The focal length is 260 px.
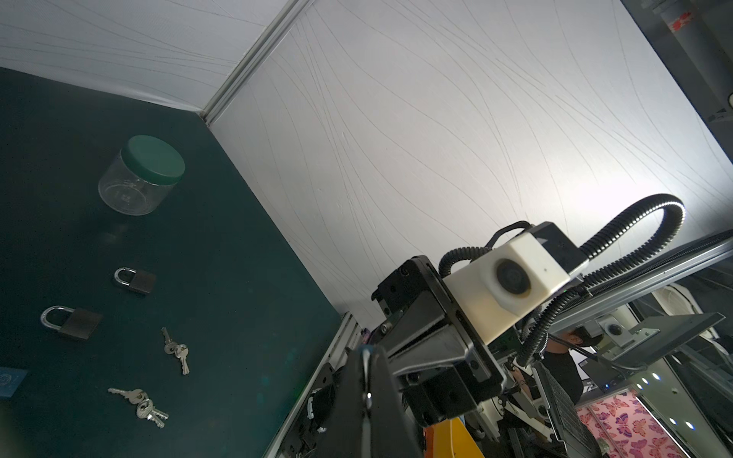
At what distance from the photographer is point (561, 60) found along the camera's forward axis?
0.57 meters

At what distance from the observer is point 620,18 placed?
539mm

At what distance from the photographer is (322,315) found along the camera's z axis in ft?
2.32

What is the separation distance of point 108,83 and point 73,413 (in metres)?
0.59

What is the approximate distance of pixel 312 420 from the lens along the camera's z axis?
490mm

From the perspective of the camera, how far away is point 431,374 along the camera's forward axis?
0.18 m

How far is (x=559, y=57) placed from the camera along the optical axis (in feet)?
1.89

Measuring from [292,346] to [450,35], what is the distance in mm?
776

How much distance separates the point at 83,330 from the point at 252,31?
2.309 ft

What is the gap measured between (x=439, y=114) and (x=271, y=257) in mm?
553

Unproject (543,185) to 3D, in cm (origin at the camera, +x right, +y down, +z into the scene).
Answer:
(44.1, -7.7, 62.4)

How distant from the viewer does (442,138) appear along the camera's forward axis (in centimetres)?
66.4

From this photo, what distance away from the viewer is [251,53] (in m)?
0.73

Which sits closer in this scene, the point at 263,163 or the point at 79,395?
the point at 79,395

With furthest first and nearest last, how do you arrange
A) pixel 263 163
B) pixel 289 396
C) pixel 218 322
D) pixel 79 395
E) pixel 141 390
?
pixel 263 163 → pixel 289 396 → pixel 218 322 → pixel 141 390 → pixel 79 395

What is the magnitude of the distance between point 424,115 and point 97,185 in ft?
2.23

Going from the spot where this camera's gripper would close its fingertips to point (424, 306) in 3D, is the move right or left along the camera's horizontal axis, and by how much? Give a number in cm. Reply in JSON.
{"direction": "right", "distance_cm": 4.4}

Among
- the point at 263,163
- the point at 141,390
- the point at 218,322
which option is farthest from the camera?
the point at 263,163

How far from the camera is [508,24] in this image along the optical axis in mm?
591

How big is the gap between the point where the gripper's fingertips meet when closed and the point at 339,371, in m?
0.60

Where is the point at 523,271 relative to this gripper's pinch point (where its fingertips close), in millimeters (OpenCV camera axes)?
(84, -26, 37)

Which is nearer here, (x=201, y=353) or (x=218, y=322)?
(x=201, y=353)

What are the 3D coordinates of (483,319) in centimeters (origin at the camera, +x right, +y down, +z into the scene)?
(8.3, 6.4, 17.6)

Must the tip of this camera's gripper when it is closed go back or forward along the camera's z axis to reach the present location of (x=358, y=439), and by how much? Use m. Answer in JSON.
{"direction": "back", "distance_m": 0.032}

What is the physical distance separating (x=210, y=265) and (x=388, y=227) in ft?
1.46

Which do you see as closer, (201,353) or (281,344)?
(201,353)

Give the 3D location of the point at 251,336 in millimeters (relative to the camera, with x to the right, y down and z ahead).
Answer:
(-215, 213, 500)
